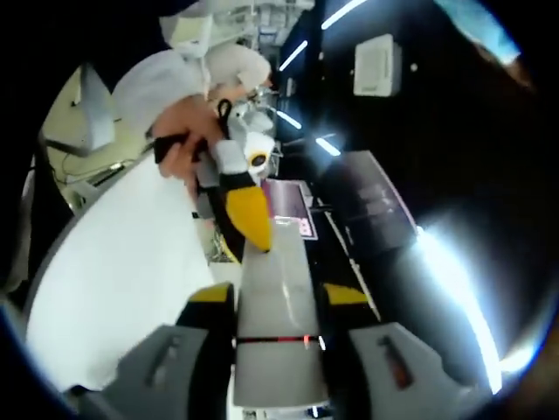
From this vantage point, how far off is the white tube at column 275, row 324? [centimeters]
7.7 centimeters.
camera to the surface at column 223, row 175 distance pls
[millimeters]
141 millimeters.
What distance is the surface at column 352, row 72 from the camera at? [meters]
2.534 meters.
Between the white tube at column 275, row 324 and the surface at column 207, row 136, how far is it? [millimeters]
172 millimeters.
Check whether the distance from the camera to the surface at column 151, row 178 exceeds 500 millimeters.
Nope.
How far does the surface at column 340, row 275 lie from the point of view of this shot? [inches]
146.7 inches.
